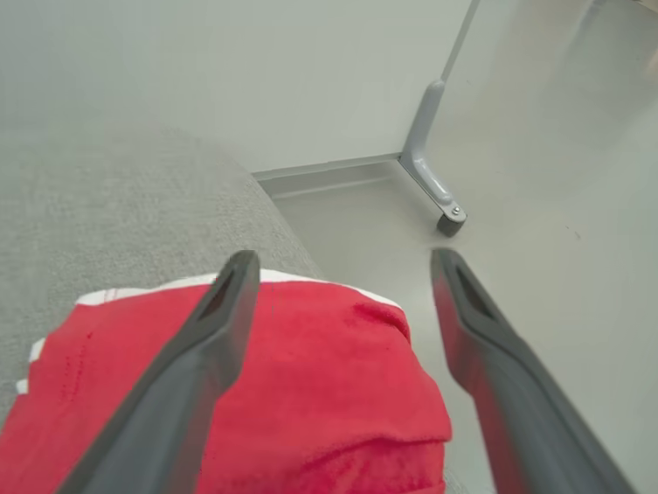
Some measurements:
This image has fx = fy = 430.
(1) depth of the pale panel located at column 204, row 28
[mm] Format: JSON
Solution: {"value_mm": 526}
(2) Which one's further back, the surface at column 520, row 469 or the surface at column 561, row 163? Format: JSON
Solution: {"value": "surface at column 561, row 163"}
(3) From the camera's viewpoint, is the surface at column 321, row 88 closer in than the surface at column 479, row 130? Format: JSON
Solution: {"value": true}
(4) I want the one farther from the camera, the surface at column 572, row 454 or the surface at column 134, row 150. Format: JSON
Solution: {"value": "surface at column 134, row 150"}
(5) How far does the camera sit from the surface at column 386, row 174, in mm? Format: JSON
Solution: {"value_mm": 990}
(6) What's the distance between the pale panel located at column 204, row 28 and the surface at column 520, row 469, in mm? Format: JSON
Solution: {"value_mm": 585}
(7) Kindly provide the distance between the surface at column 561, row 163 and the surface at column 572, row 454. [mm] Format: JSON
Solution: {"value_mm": 1312}
